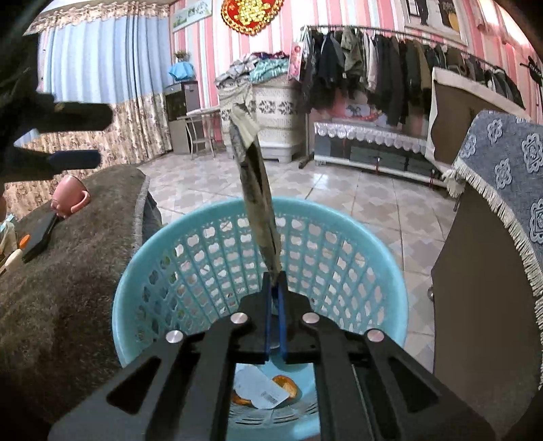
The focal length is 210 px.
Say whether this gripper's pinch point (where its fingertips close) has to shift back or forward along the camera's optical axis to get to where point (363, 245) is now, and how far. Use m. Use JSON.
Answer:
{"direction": "forward", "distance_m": 0.064}

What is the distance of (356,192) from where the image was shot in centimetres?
135.1

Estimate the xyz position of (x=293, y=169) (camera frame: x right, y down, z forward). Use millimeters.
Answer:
(184, -465, 1755)

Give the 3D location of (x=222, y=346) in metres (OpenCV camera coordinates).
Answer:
(-0.017, 0.042, 0.061)

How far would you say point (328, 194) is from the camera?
1.341 metres

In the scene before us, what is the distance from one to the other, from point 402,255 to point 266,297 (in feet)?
3.124

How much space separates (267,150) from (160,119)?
5.761 feet

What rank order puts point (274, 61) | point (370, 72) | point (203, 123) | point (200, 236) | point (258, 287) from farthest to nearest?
point (203, 123), point (274, 61), point (370, 72), point (258, 287), point (200, 236)

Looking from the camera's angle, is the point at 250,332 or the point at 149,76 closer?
the point at 250,332

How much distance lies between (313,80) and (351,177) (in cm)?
83.0

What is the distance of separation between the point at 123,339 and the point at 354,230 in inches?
8.93

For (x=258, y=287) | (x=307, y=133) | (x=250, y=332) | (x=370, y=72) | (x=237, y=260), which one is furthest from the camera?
(x=307, y=133)

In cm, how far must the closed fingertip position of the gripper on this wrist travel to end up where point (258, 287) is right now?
19.7

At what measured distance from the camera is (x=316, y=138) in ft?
5.627

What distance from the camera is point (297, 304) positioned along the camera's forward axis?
0.093m

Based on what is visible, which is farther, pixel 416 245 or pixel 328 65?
pixel 328 65

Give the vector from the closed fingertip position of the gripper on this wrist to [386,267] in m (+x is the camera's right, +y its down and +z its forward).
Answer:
(0.096, 0.002, 0.028)

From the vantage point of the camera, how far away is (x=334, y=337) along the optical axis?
0.216 feet

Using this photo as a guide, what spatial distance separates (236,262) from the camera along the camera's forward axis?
283mm

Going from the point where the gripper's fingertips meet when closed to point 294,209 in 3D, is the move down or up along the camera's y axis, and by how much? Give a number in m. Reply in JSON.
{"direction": "up", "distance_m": 0.052}

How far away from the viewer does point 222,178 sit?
1.649 m

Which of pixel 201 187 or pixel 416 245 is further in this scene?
pixel 201 187

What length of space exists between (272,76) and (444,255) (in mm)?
1712

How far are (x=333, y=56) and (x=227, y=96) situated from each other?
1.051 metres

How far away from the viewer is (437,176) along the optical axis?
4.437ft

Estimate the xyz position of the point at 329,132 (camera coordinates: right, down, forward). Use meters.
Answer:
(0.488, -0.771, 1.615)

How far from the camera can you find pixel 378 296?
0.160 metres
